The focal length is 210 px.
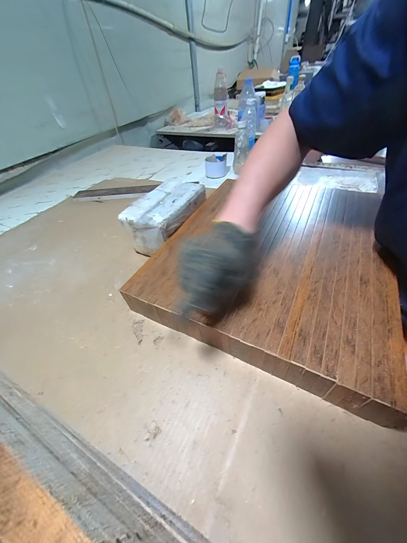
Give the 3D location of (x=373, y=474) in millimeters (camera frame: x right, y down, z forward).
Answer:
(177, 211, 217)

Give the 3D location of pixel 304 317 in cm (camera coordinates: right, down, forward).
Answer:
(13.5, 6.1, 27.9)

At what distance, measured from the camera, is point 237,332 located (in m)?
0.275

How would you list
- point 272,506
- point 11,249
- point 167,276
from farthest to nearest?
point 11,249 → point 167,276 → point 272,506

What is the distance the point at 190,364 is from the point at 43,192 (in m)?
0.963

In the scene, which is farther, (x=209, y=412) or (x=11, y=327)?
(x=11, y=327)

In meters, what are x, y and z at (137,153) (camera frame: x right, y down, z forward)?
(-0.351, -0.623, 1.106)

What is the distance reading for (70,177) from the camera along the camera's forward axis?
3.134 ft

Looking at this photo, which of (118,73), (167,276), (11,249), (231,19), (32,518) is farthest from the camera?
(231,19)

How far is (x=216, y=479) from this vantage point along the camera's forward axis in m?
0.223

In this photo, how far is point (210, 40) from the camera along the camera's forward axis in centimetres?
174.7

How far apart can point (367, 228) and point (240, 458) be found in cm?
42.3

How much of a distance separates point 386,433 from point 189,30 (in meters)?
2.321

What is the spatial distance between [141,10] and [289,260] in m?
1.716

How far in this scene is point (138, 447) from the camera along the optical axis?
9.84 inches

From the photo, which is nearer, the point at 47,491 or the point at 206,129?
the point at 47,491

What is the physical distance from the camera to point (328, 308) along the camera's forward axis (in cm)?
28.3

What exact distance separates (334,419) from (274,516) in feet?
0.381

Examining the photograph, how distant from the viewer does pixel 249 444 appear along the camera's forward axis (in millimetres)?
240

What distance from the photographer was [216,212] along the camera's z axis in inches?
20.13

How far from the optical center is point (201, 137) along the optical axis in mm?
1395

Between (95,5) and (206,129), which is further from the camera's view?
(206,129)

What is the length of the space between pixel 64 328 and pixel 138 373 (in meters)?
0.177
